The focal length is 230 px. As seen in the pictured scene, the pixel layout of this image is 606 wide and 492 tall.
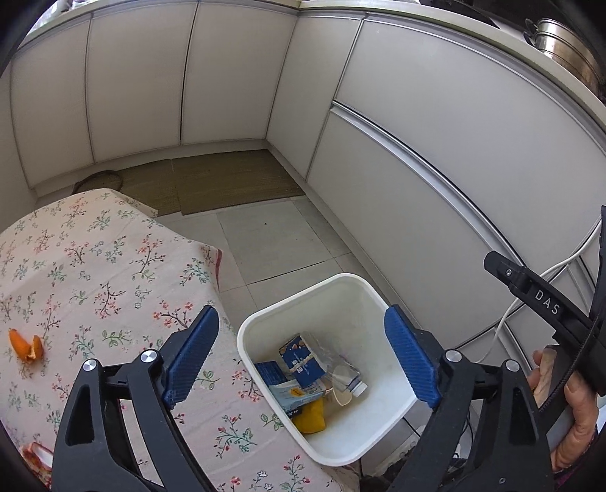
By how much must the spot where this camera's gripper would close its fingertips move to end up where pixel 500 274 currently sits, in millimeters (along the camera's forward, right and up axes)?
(8, 160, 13)

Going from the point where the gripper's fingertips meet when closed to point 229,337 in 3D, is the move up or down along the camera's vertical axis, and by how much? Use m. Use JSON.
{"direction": "down", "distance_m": 0.072}

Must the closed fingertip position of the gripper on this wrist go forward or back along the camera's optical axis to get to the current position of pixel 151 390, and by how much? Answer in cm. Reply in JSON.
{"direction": "back", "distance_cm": 8.2}

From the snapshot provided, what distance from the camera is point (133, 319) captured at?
221mm

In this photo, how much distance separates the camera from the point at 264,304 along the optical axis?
0.579 metres

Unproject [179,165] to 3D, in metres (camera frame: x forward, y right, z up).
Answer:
(0.858, -0.528, 0.352)

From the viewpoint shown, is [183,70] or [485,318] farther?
[183,70]

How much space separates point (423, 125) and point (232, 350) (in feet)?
1.780

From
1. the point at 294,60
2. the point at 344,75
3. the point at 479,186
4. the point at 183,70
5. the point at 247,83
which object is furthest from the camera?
the point at 247,83

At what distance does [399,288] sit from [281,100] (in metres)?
0.847

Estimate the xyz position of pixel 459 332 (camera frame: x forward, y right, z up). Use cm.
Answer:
(43.3, 37.0, -20.0)

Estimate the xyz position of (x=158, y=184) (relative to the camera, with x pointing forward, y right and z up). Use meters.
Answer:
(0.753, -0.558, 0.242)

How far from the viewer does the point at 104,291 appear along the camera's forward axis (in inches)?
8.94

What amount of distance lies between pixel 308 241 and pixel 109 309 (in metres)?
0.624

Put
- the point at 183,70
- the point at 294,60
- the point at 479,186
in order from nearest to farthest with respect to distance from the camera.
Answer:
the point at 479,186, the point at 183,70, the point at 294,60

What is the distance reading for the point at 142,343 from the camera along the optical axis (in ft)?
0.685

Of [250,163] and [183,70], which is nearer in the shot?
[183,70]

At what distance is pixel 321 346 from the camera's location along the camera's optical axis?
475mm

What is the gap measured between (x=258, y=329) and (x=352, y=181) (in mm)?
502

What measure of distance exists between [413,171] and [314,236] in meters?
0.409

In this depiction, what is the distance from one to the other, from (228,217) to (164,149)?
0.478m

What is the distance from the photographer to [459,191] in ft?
1.265

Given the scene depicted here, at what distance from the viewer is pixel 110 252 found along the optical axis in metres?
0.265

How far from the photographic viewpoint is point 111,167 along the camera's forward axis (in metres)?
0.702

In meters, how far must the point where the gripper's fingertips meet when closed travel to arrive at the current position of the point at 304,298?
0.193

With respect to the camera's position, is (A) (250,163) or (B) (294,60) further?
(A) (250,163)

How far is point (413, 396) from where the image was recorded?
24.5 cm
